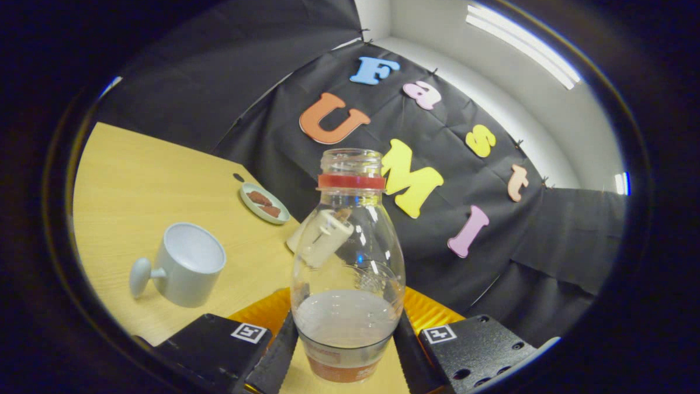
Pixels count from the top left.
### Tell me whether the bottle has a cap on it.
The bottle is uncapped, with its neck open at the top.

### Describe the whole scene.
A gripper holds a clear object in front of a light wood-coloured table, where a mug and a small dish are sitting. Behind the table hangs dark fabric decorated with large colourful letters. A pale wall and bright ceiling lights are visible at the upper right.

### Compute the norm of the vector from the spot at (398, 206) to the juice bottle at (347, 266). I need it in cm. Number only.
79.9

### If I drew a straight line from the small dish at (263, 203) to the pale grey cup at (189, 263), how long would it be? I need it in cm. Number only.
50.3

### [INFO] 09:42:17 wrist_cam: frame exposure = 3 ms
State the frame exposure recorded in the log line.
The recorded frame exposure is 3 ms.

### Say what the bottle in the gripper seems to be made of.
It seems to be made of clear plastic.

